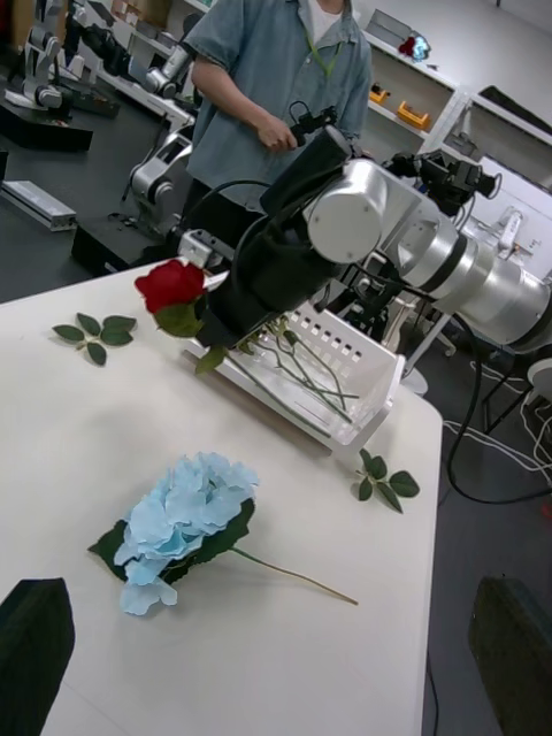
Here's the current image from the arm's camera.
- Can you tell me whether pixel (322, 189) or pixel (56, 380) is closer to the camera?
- pixel (322, 189)
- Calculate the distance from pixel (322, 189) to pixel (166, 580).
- 39.4 centimetres
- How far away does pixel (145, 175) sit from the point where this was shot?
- 200.7 centimetres
